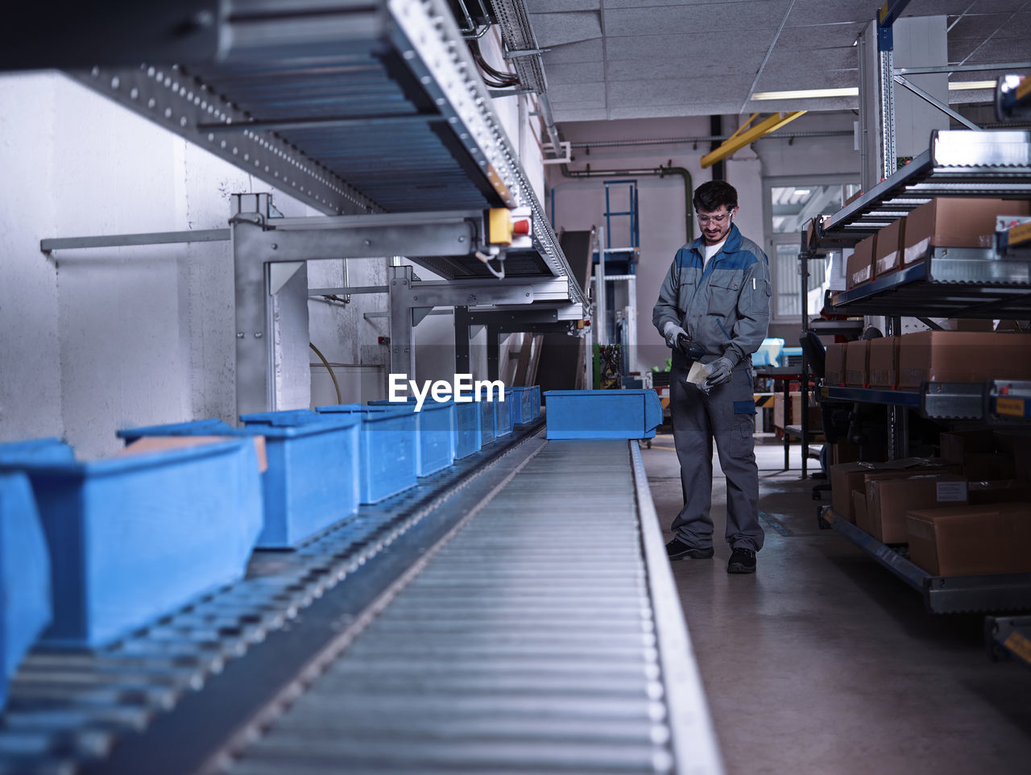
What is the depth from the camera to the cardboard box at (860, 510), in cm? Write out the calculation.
Edge pixels: (860, 491), (863, 530)
True span across the view ≈ 17.6 cm
Span in pixels = √((863 − 860)² + (530 − 491)²) = 39 px
Focal length ≈ 780 px
Distance from the camera = focal length × true span ÷ span in pixels = 780 × 17.6 ÷ 39 = 352.0 cm
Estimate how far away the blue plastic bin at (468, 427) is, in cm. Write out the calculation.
Edge pixels: (466, 402), (468, 455)
True span across the view ≈ 19.0 cm
Span in pixels = √((468 − 466)² + (455 − 402)²) = 53 px
Distance from the camera = focal length × true span ÷ span in pixels = 780 × 19.0 ÷ 53 = 279.6 cm
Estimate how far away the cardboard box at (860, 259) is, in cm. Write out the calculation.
Edge pixels: (875, 236), (847, 289)
True span across the view ≈ 26.8 cm
Span in pixels = √((875 − 847)² + (289 − 236)²) = 60 px
Distance from the camera = focal length × true span ÷ span in pixels = 780 × 26.8 ÷ 60 = 348.4 cm
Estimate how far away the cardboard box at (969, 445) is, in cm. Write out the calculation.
Edge pixels: (939, 448), (999, 446)
True span across the view ≈ 26.2 cm
Span in pixels = √((999 − 939)² + (448 − 446)²) = 60 px
Distance from the camera = focal length × true span ÷ span in pixels = 780 × 26.2 ÷ 60 = 340.6 cm
